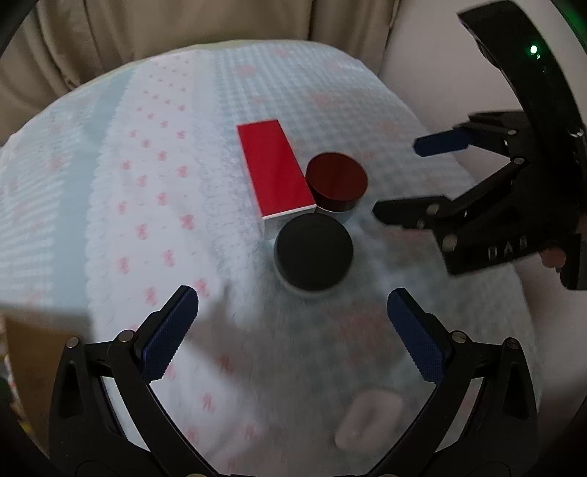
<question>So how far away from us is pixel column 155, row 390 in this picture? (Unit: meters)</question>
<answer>about 0.116m</answer>
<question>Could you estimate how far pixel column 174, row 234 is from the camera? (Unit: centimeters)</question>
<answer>about 18.0cm</answer>
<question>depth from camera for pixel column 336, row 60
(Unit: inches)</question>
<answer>about 15.8in</answer>
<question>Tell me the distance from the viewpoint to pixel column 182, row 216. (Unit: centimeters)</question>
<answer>about 18.9cm</answer>
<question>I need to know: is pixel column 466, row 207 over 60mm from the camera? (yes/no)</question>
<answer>yes</answer>
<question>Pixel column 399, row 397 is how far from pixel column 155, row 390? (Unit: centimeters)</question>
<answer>about 19.7cm</answer>
